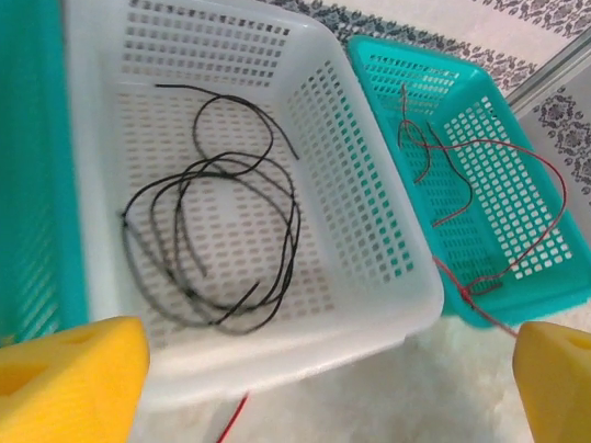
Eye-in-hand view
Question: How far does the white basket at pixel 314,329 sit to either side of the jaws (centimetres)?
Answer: Best guess: 1.5 centimetres to the left.

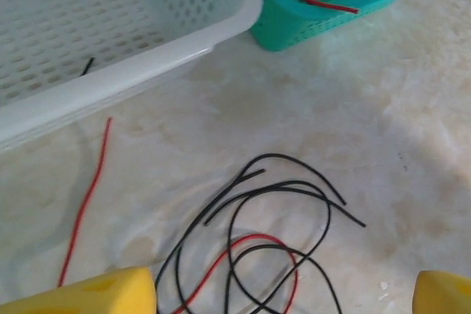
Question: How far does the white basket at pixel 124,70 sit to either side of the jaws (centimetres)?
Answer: Best guess: 9.5 centimetres to the left.

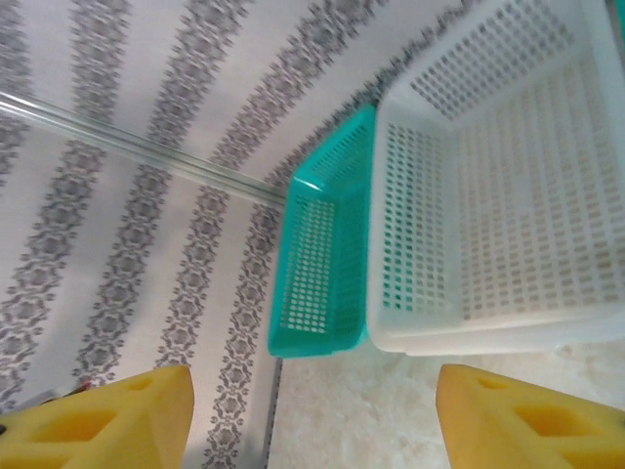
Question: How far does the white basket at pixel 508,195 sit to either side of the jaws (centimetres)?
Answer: Best guess: 21.7 centimetres to the right.

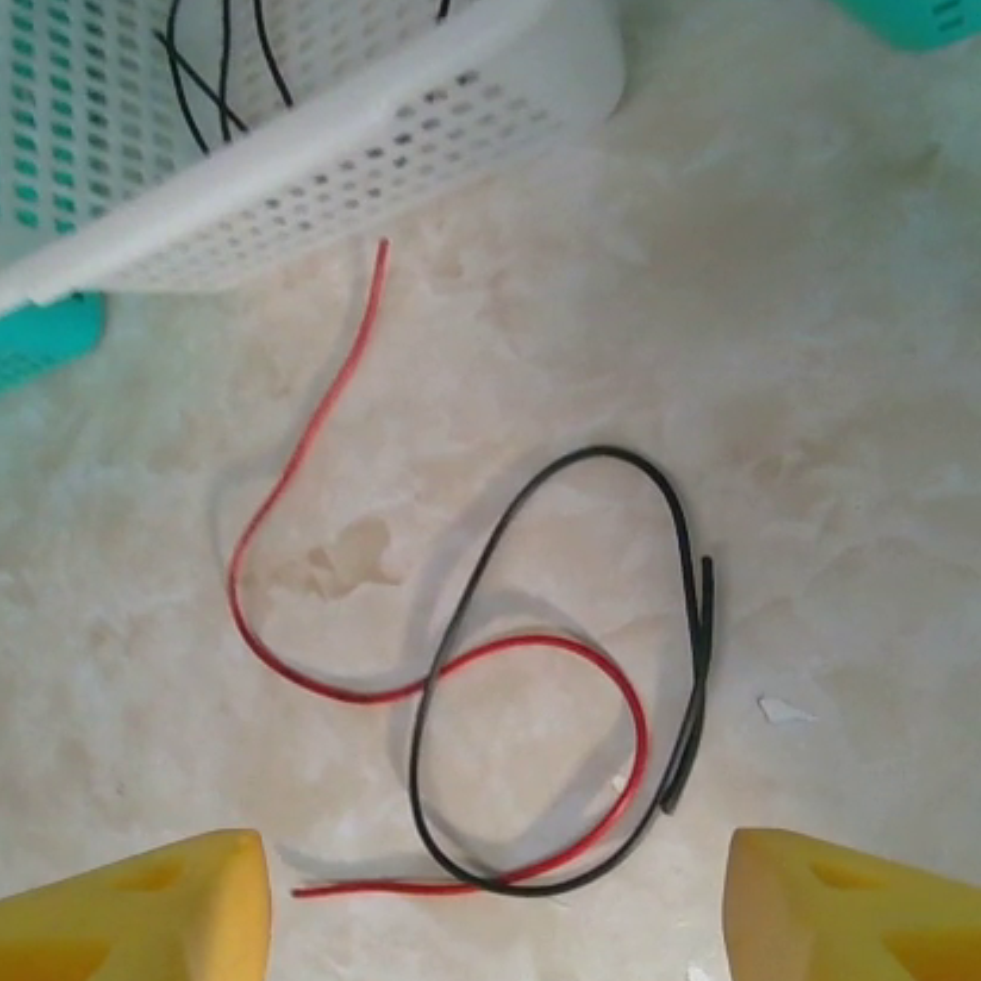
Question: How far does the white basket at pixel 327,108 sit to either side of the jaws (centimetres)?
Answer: Best guess: 3.9 centimetres to the left.

